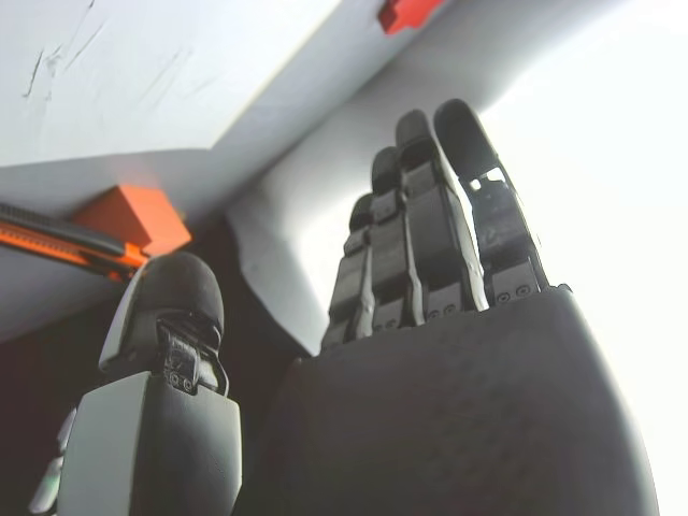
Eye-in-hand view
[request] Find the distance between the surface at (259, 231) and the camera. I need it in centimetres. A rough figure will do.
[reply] The depth is 54 centimetres.
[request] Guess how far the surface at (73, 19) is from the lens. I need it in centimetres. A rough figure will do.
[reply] 14 centimetres, roughly.
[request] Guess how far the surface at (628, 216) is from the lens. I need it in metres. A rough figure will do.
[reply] It's about 0.34 metres away.
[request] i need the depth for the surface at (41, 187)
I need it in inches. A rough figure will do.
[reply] Roughly 9 inches.
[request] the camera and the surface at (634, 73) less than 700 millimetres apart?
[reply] yes
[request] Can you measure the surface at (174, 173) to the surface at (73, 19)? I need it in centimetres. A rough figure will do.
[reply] About 21 centimetres.
